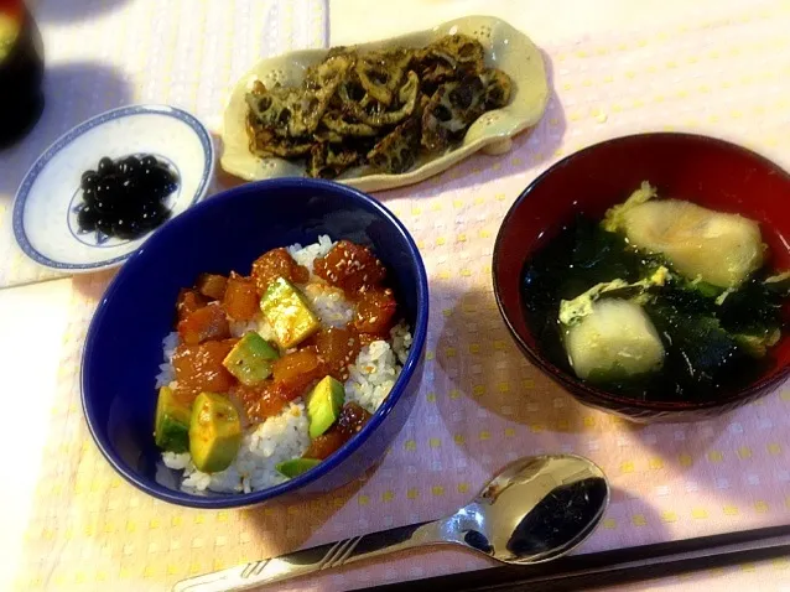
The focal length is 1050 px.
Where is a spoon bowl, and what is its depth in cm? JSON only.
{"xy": [535, 509], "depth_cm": 40.1}
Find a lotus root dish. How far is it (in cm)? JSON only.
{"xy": [375, 107], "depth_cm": 52.5}
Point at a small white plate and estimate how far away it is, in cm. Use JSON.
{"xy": [83, 155], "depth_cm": 55.2}
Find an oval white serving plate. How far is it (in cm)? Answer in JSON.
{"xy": [476, 138], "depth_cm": 50.4}
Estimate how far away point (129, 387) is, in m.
0.44
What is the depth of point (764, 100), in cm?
50.1
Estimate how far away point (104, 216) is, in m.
0.52
